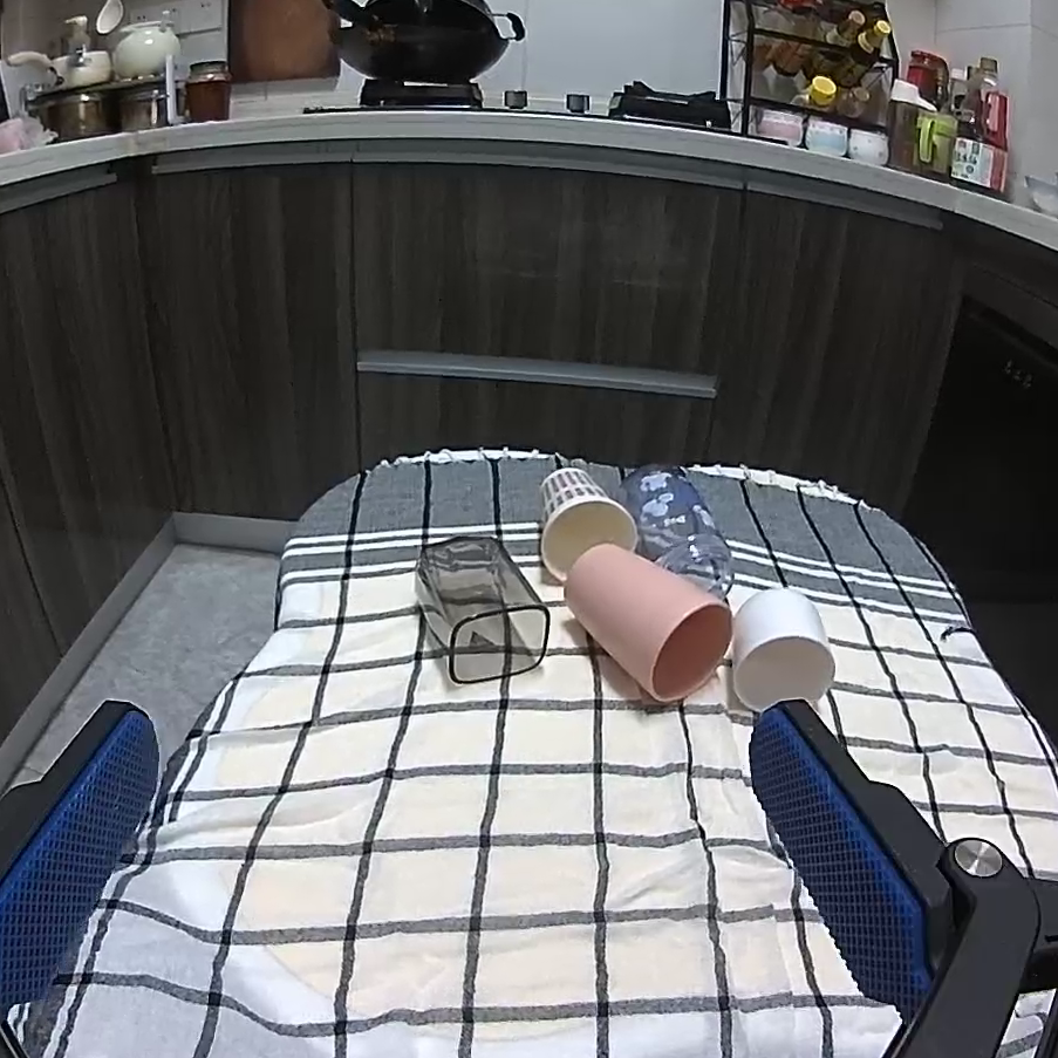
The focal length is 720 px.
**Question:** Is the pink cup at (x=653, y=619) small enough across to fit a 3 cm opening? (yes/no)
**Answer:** no

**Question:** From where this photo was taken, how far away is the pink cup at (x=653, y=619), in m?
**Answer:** Approximately 0.413 m.

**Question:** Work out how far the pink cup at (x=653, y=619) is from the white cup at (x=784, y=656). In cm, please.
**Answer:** approx 8.8 cm

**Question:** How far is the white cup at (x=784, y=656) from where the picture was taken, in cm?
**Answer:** I'd estimate 40.0 cm.

